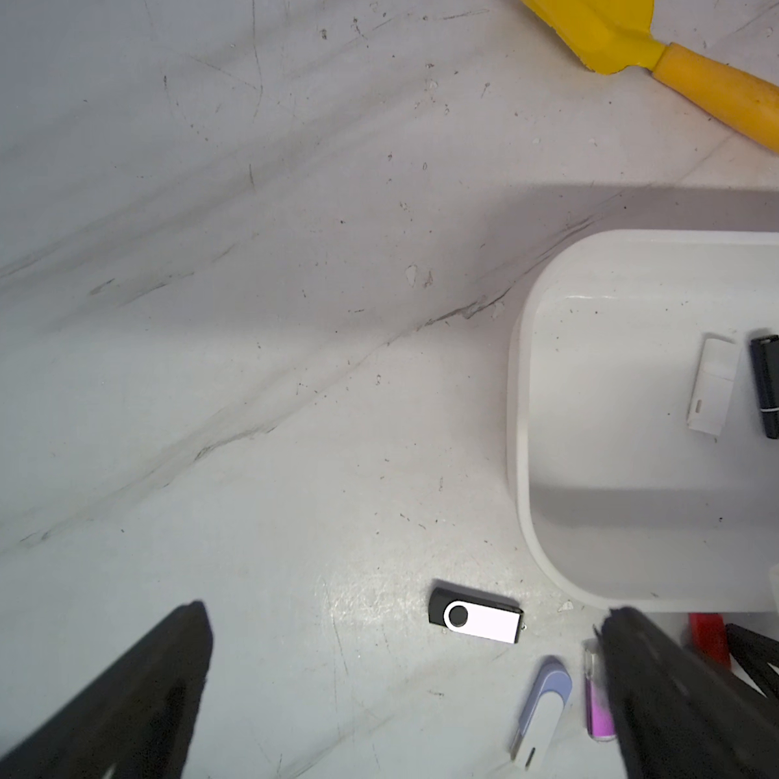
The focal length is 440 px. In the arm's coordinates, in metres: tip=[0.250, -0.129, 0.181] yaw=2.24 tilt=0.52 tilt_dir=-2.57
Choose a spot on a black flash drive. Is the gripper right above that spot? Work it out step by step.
Black flash drive: pixel (770, 369)
Going straight down, the gripper lands at: (401, 490)
Error right in the image ~ 0.219 m
Error up in the image ~ 0.066 m
Image right, in the arm's axes = (cos(yaw), sin(yaw)) = (cos(2.24), sin(2.24)) = (-0.620, 0.784)
Image up, in the arm's axes = (-sin(yaw), cos(yaw)) = (-0.784, -0.620)
Move = error right * image right + error up * image up = 0.219 * (-0.620, 0.784) + 0.066 * (-0.784, -0.620) = (-0.188, 0.131) m
New position = tip + move = (0.250, -0.129) + (-0.188, 0.131) = (0.062, 0.002) m
Length of the move = sqrt((-0.188)**2 + 0.131**2) = 0.229 m
Lined up (within 0.02 m)? 0.229 >= 0.02, so no
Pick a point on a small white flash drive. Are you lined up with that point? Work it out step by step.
Small white flash drive: pixel (718, 361)
Going straight down, the gripper lands at: (401, 490)
Error right in the image ~ 0.190 m
Error up in the image ~ 0.071 m
Image right, in the arm's axes = (cos(yaw), sin(yaw)) = (cos(2.24), sin(2.24)) = (-0.620, 0.784)
Image up, in the arm's axes = (-sin(yaw), cos(yaw)) = (-0.784, -0.620)
Move = error right * image right + error up * image up = 0.190 * (-0.620, 0.784) + 0.071 * (-0.784, -0.620) = (-0.173, 0.105) m
New position = tip + move = (0.250, -0.129) + (-0.173, 0.105) = (0.077, -0.024) m
Length of the move = sqrt((-0.173)**2 + 0.105**2) = 0.202 m
Lined up (within 0.02 m)? 0.202 >= 0.02, so no
